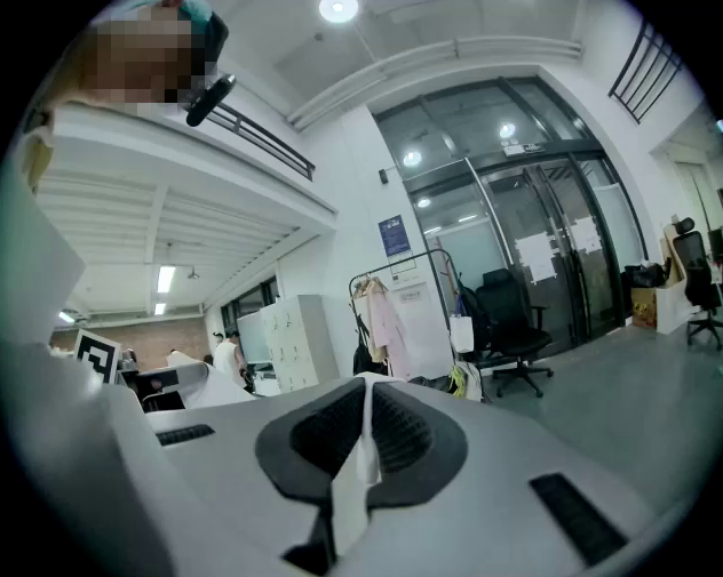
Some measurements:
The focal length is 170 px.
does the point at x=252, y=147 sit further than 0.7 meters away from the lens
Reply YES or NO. YES
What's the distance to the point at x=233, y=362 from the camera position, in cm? 245.8 centimeters
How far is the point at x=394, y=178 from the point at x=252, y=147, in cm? 162.7 centimeters
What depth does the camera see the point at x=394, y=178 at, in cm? 198.2 centimeters
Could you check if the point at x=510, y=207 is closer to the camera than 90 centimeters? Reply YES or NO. NO
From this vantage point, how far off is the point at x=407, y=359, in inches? 68.6 inches
